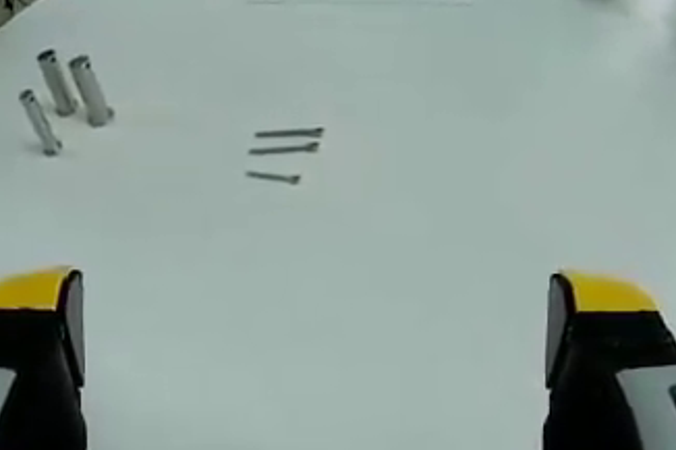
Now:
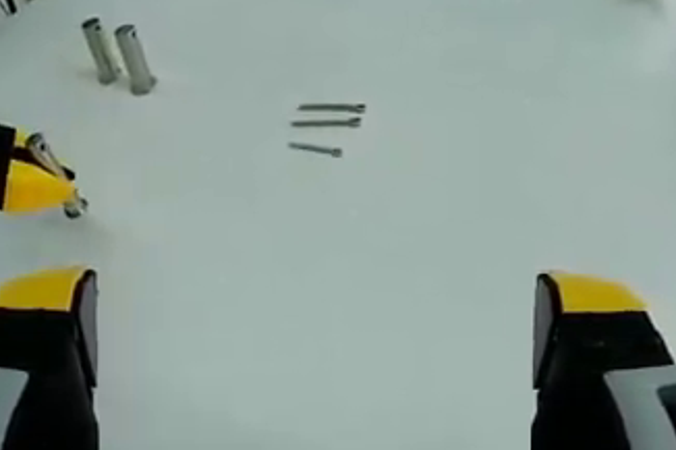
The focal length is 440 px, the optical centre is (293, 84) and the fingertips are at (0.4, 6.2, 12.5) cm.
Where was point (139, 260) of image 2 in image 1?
[99, 299]
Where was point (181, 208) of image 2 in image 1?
[139, 244]
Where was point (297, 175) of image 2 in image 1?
[259, 205]
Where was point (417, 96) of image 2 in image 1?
[378, 115]
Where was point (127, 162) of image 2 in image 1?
[86, 200]
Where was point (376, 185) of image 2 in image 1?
[338, 210]
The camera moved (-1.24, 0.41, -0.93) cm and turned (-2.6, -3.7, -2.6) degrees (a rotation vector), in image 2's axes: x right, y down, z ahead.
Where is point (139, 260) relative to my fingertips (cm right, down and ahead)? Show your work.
Match in image 1: (99, 299)
Lens distortion: too large to triangulate
Depth by eye ≈ 25.1 cm
Right of the camera ≈ -9.7 cm
Down from the camera ≈ 11.1 cm
Offset = (right, down, depth) − fingertips = (-9.7, 11.1, 25.1) − (0.4, 6.2, 12.5) = (-10.1, 4.9, 12.6) cm
If I closed now, would that point be between the fingertips? no
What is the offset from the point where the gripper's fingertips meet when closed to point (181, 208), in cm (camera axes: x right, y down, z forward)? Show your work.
Match in image 1: (139, 244)
Lens distortion: too large to triangulate
Depth by eye ≈ 28.3 cm
Right of the camera ≈ -7.6 cm
Down from the camera ≈ 8.4 cm
Offset = (right, down, depth) − fingertips = (-7.6, 8.4, 28.3) − (0.4, 6.2, 12.5) = (-8.0, 2.2, 15.8) cm
If I closed now, would that point be between the fingertips? no
